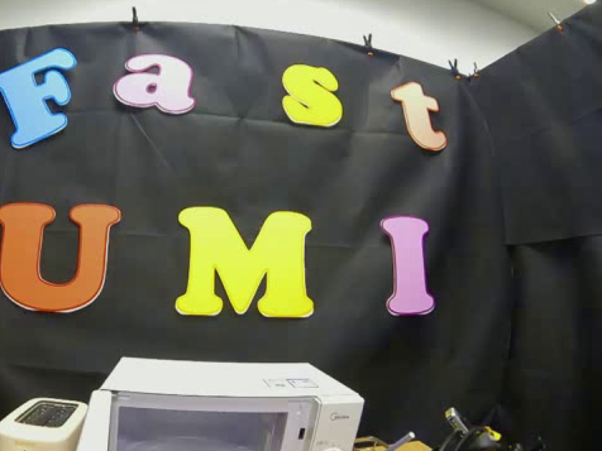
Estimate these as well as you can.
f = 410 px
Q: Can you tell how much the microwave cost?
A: I can't tell what the microwave cost from this picture.
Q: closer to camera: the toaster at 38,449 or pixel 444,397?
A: toaster at 38,449
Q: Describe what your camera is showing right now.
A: I see a black backdrop with big colorful letters spelling "Fast UMI", with a white microwave, a smaller pale appliance beside it and some clutter along the bottom.
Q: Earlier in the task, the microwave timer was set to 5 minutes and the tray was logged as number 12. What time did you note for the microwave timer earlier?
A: The microwave timer was set to 5 minutes.
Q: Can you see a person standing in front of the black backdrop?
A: No, I don't see anyone in front of the backdrop.
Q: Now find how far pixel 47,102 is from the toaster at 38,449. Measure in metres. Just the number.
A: 0.980
